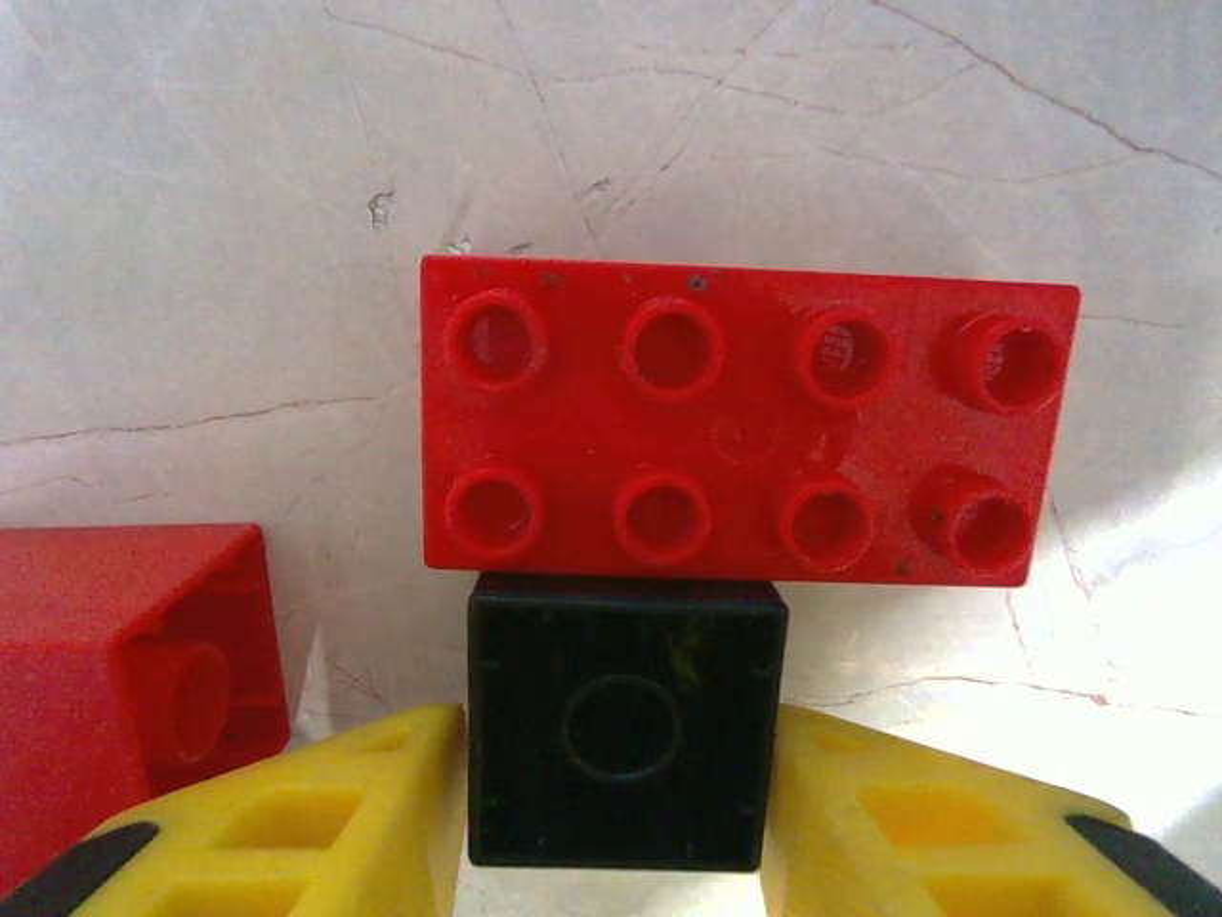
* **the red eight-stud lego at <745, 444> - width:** 1.2 inches.
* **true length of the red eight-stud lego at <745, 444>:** 2.5 inches.
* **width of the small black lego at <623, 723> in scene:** 1.2 inches.
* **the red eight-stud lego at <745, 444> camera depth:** 2.9 inches.
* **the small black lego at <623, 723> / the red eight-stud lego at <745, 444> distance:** 1.2 inches.
